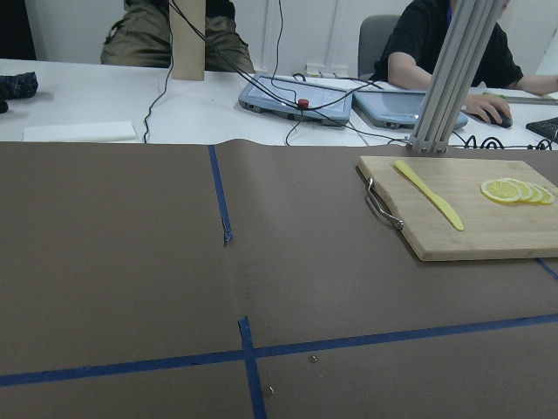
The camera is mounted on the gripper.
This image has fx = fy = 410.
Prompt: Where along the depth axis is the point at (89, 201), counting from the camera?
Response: about 20.2 inches

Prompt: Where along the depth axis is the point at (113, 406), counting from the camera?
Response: about 12.3 inches

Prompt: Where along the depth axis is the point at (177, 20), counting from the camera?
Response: about 43.0 inches

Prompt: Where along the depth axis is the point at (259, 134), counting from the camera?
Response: about 37.7 inches

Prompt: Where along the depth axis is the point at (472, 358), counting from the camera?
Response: about 15.5 inches

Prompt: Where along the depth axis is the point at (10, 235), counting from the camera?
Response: about 17.6 inches

